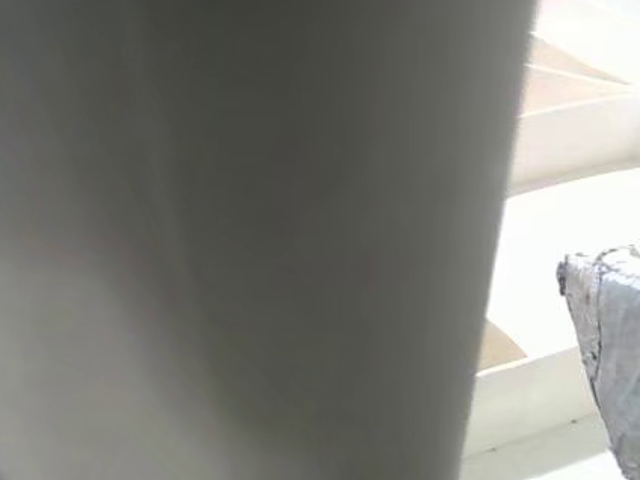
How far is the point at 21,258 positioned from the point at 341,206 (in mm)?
36

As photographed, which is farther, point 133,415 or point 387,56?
point 133,415

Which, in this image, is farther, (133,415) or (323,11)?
(133,415)

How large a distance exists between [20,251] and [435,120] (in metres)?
0.047

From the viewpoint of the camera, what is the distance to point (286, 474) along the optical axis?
0.084m

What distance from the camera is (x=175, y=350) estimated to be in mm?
74

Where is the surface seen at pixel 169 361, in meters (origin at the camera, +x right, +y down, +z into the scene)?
(-0.018, 0.015, 0.075)

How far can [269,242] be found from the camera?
0.218ft

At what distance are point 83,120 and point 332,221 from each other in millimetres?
34

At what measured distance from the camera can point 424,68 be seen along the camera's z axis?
0.061 metres

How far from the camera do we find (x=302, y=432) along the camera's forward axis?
8.1cm

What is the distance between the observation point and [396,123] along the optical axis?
63mm

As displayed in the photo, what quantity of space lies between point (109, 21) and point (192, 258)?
1.18 inches

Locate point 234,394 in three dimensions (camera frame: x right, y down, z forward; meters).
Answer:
(-0.011, 0.019, 0.077)

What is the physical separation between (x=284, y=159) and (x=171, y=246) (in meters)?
0.016

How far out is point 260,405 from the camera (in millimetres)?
78

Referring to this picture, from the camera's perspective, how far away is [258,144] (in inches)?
2.44

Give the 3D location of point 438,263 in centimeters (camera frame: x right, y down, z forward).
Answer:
(1.5, 0.3, 7.8)

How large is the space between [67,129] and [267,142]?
0.028 m

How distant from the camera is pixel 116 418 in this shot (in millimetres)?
80
